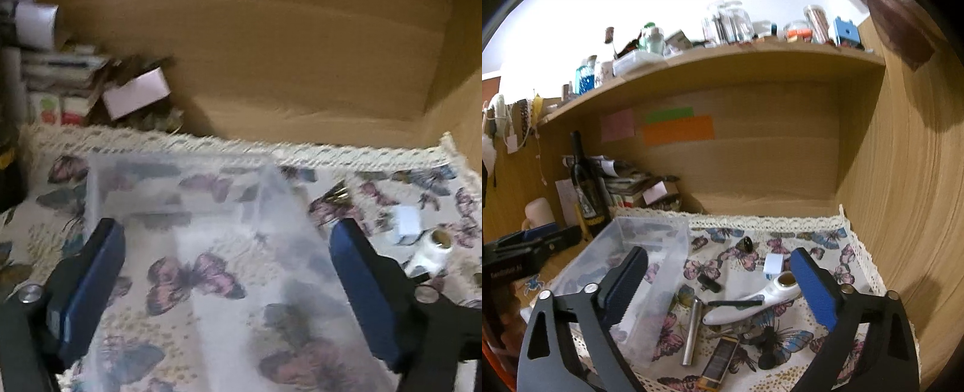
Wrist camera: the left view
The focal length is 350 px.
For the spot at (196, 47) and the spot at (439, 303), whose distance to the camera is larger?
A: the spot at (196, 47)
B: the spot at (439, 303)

A

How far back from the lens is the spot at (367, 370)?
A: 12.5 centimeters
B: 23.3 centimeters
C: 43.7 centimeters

B

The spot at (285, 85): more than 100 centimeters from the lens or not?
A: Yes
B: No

B

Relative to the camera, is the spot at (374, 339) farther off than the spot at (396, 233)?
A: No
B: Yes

A

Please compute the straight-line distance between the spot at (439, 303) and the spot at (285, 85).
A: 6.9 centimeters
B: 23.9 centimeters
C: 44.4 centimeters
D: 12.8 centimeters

C

